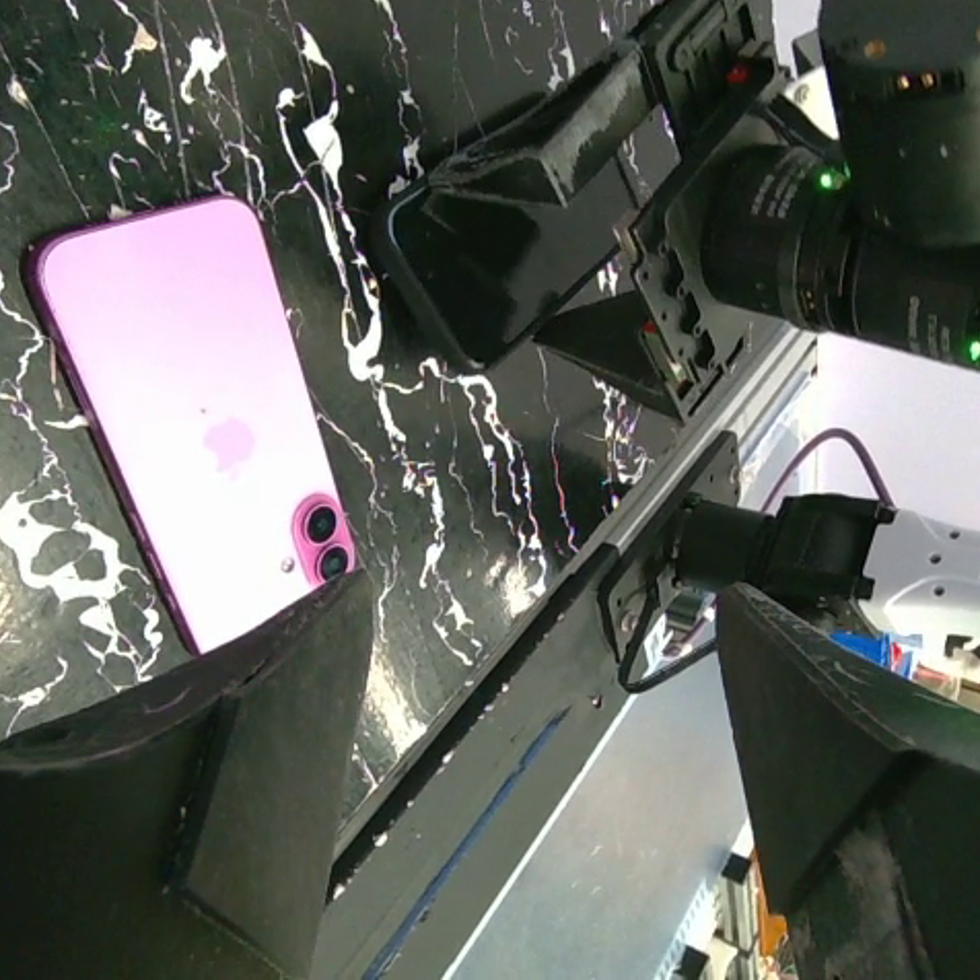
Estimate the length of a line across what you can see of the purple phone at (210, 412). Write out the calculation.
Real size ≈ 7.0 cm
Edge pixels: (103, 456), (301, 375)
Size in pixels = √((301 − 103)² + (456 − 375)²) = 214 px
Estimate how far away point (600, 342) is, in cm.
35.2
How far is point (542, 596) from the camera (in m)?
0.451
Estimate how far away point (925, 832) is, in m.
0.068
